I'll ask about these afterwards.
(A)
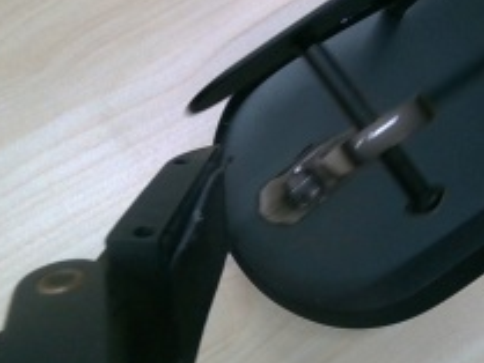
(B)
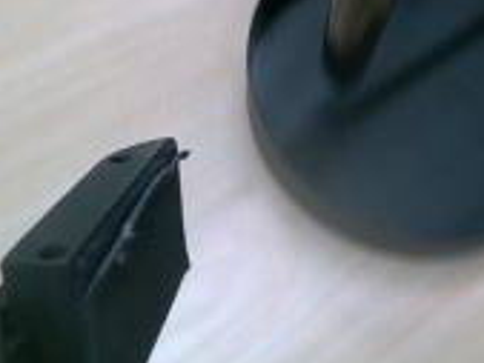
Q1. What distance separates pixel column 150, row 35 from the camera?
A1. 280 mm

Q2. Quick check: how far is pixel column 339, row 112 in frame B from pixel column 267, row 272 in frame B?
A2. 75 mm

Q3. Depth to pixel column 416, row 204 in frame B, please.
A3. 251 mm

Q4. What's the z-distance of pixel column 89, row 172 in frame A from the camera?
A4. 275 mm

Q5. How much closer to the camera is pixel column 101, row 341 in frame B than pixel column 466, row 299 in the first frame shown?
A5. 196 mm

